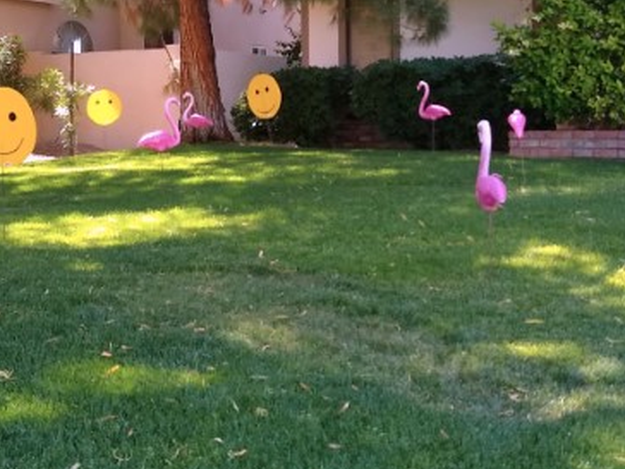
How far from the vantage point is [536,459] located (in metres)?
3.44

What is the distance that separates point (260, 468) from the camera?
3.31 metres

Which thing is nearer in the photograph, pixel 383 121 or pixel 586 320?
pixel 586 320

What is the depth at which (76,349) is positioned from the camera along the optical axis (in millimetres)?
4637

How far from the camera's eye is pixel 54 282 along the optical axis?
19.6ft

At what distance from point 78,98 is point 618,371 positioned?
15.5m

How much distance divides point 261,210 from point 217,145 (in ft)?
22.3

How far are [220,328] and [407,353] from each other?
35.4 inches

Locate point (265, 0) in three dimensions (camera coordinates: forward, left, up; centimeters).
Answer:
(1598, 69, 340)

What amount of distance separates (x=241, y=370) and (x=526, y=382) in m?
1.11

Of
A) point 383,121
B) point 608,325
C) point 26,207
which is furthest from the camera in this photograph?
point 383,121

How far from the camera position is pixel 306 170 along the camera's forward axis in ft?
37.3

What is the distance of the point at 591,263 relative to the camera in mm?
6451

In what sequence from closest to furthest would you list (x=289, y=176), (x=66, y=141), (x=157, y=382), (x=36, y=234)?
(x=157, y=382) → (x=36, y=234) → (x=289, y=176) → (x=66, y=141)

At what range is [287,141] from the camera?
1670 cm

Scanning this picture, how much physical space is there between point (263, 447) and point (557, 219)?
4.81m

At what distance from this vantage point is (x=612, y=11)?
12087mm

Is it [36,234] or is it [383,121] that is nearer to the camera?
[36,234]

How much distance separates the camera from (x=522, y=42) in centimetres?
1258

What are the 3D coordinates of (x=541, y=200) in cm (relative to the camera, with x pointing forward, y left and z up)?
(872, -179, 27)

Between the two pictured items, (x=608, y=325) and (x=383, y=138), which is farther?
(x=383, y=138)

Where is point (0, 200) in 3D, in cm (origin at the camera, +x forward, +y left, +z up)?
(993, 284, 31)

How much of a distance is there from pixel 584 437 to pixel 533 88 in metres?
9.47
